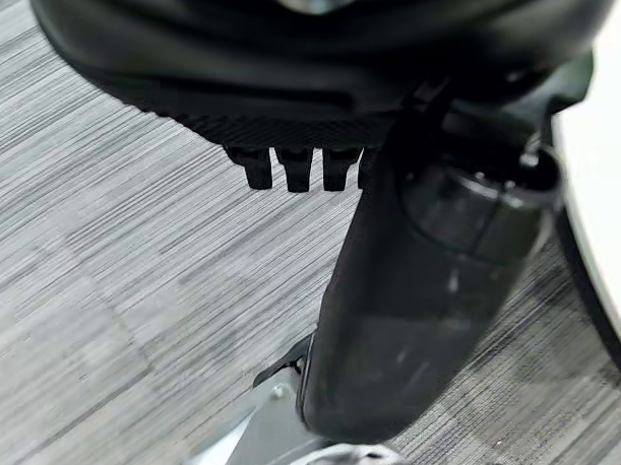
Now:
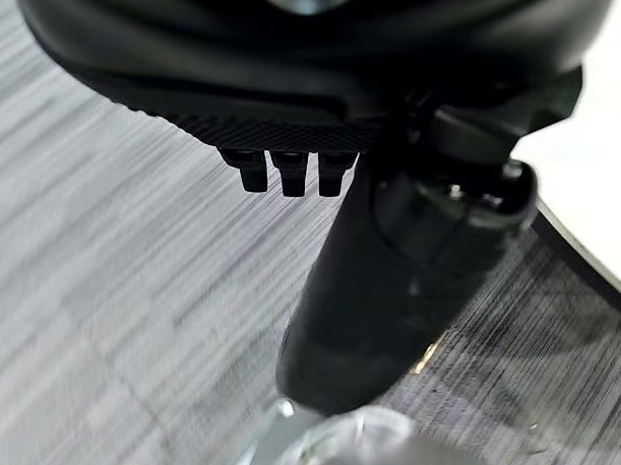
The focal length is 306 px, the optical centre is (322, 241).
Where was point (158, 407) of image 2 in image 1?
[154, 355]
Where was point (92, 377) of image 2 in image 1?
[92, 315]
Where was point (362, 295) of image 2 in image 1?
on the gripper
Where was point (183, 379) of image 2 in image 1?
[182, 334]
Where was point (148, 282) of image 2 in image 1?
[159, 232]
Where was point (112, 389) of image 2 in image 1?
[111, 330]
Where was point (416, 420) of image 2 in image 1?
hidden
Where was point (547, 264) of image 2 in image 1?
[556, 295]
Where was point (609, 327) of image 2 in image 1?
[594, 367]
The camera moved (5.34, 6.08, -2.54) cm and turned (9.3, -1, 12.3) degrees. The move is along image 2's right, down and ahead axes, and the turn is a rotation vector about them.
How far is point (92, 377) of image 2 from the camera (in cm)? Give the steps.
Same point in image 1: (92, 315)
Lens distortion: small
Without the rotation = (92, 315) rotated by (-9.3, 1, -12.3) degrees = (112, 419)
Parallax in y = 419 - 377 = 42 px
Pixels from centre = 419 - 241 = 178 px
Depth = (focal length * move down - pixels from centre * move ahead) / parallax = (306 * 6.08 - 178 * (-2.54)) / 42 = (1860.48 - (-452.12)) / 42 = 2312.6 / 42 = 55.1 cm
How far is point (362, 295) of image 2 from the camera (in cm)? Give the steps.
Same point in image 1: it moves with the camera, so can't triangulate
Estimated depth: about 8.1 cm
